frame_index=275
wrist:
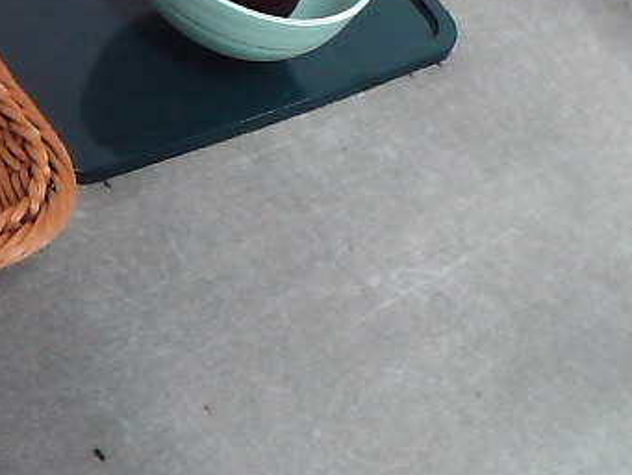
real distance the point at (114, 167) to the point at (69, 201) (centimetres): 8.5
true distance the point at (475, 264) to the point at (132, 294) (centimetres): 17.0
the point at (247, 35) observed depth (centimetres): 39.0
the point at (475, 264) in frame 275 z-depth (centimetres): 42.5
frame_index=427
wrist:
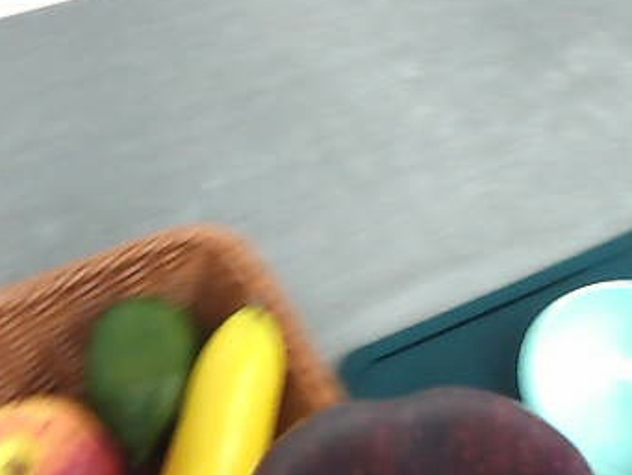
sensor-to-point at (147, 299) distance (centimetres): 42.6
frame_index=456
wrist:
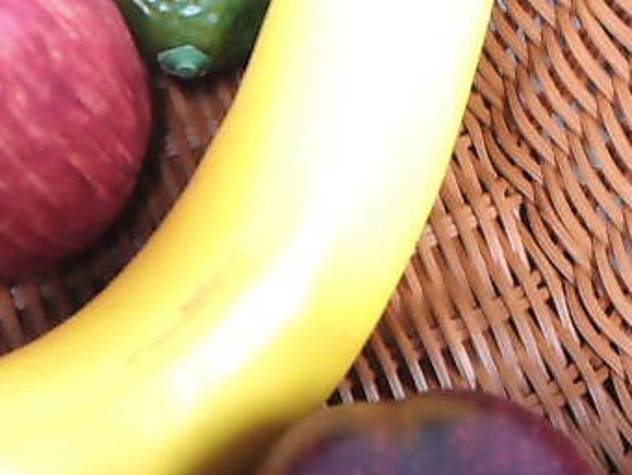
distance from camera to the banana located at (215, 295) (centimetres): 14.0
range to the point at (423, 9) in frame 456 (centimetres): 15.6
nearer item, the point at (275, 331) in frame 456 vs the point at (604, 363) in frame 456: point at (275, 331) in frame 456
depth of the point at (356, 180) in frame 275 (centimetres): 43.1
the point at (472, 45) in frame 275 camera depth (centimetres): 52.2
